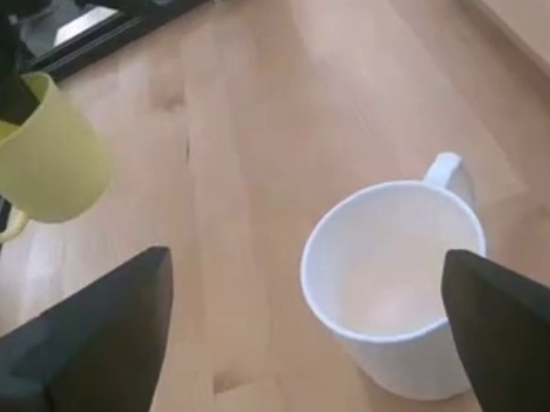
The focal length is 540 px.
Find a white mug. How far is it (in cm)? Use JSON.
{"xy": [391, 283], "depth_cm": 30.5}
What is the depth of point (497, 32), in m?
0.441
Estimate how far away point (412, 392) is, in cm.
28.1
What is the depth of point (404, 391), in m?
0.281
